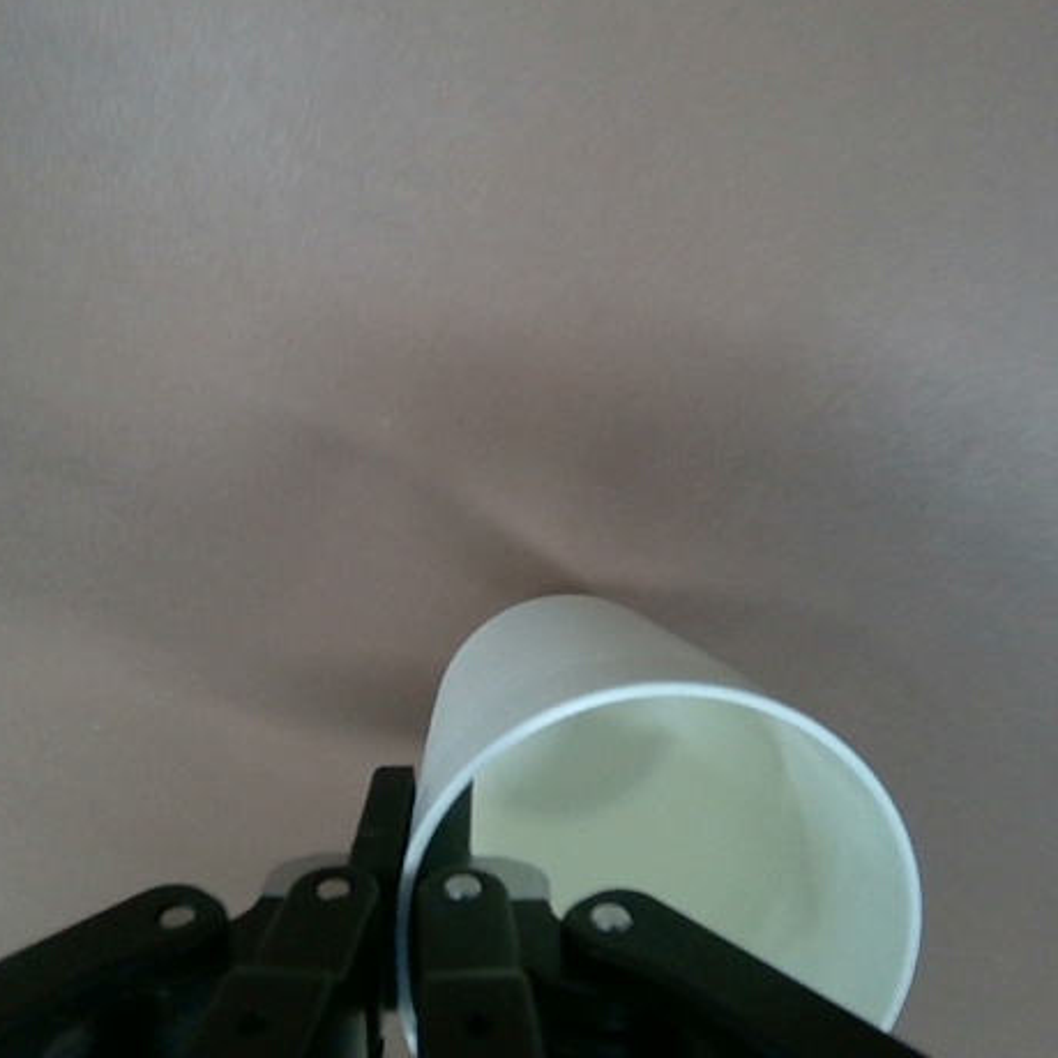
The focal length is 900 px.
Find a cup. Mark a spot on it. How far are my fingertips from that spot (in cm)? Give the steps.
Where the fingertips would meet: at (419, 852), depth ≈ 16.4 cm
Cup: at (623, 764), depth ≈ 22.2 cm
Ahead = object depth − fingertip depth = 22.2 − 16.4 = 5.8 cm
Right of the fingertips ≈ 4.7 cm
Down from the fingertips ≈ 0.0 cm
Straight-line distance = √(ahead² + right² + down²) = √(5.8² + 4.7² + 0.0²) = 7.5 cm
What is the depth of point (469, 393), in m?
0.21
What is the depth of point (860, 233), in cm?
20.2
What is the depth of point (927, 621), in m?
0.23
